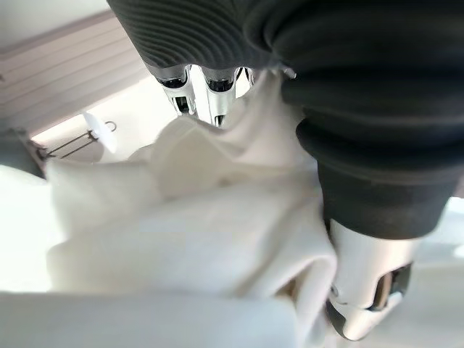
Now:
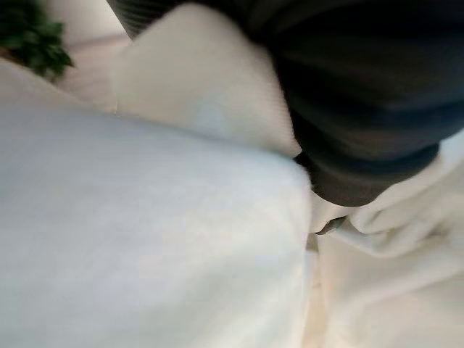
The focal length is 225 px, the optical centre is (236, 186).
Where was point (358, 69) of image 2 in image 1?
on the gripper
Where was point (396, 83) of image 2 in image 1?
on the gripper
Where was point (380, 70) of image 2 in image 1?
on the gripper
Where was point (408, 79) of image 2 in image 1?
on the gripper
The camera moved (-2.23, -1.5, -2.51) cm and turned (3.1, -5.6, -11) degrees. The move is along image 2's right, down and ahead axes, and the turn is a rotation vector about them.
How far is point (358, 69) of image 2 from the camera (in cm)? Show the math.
Match in image 1: it moves with the camera, so can't triangulate
Estimated depth ≈ 4.7 cm
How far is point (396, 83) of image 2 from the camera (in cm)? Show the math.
Match in image 1: it moves with the camera, so can't triangulate
Estimated depth ≈ 4.5 cm
